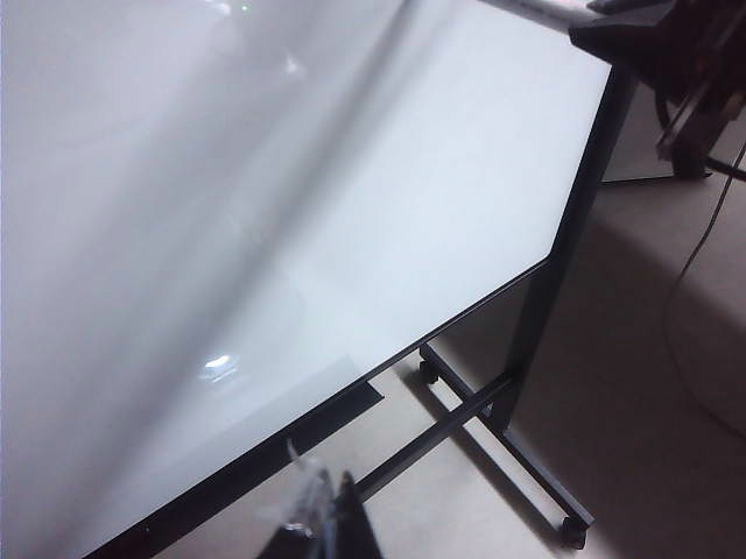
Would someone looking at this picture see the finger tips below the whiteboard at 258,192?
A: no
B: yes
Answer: B
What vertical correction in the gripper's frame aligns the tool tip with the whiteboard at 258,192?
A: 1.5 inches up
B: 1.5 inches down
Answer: B
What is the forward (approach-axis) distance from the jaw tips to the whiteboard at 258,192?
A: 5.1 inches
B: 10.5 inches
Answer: B
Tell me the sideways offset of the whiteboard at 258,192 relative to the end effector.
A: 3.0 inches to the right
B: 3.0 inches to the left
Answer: B
